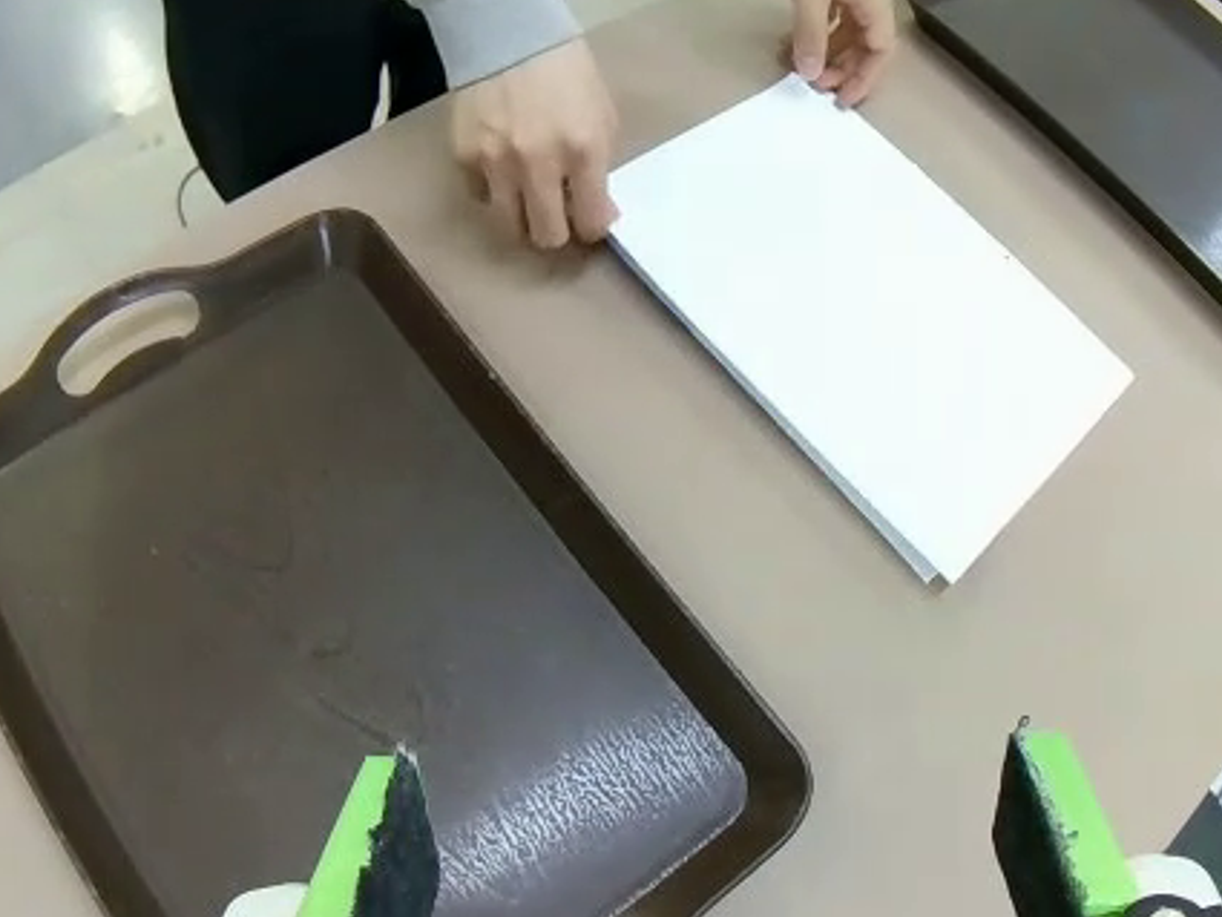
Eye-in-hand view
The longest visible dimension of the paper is 300 mm.
